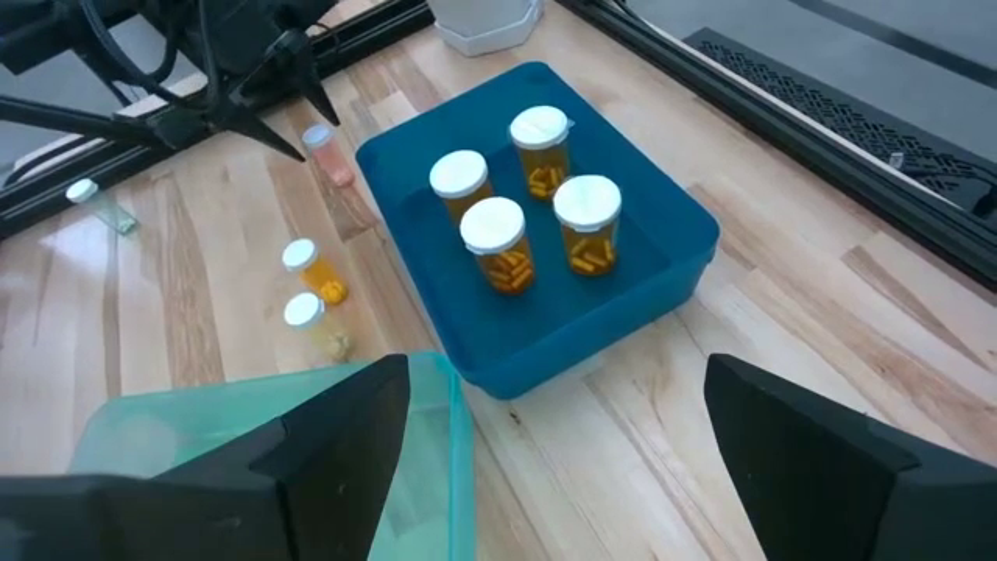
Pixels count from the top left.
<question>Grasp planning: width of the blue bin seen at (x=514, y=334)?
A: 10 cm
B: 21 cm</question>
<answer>B</answer>
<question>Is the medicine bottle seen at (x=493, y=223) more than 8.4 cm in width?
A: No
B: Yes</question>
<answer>A</answer>
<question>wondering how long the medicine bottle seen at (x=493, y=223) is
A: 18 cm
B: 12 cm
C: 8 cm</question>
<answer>C</answer>
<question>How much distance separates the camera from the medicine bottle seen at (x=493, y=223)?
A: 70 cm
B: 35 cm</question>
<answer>B</answer>
